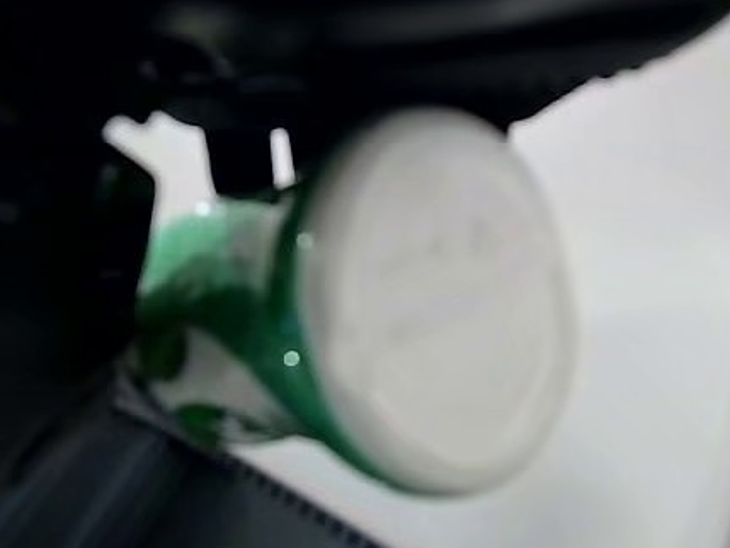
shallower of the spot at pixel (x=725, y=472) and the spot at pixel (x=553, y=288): the spot at pixel (x=553, y=288)
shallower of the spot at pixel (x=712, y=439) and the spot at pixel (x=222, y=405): the spot at pixel (x=222, y=405)
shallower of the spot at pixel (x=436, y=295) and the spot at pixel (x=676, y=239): the spot at pixel (x=436, y=295)
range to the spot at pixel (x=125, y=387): 8.8 centimetres
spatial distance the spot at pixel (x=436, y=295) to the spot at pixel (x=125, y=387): 5.8 centimetres
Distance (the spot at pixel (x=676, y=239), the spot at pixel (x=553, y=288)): 69.4 centimetres
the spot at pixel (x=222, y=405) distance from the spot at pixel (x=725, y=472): 61.2 centimetres
